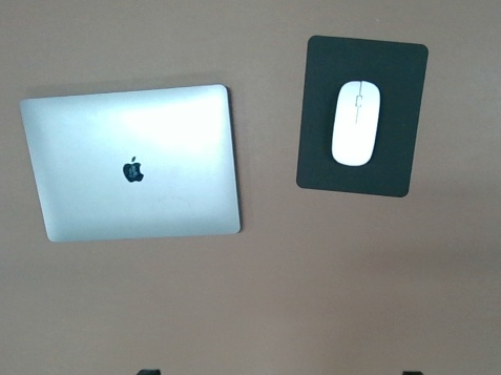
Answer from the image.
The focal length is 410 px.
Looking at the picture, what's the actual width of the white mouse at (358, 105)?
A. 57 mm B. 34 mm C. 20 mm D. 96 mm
A

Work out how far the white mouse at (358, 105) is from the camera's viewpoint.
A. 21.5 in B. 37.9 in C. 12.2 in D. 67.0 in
A

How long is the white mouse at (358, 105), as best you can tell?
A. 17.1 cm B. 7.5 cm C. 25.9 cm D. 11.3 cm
D

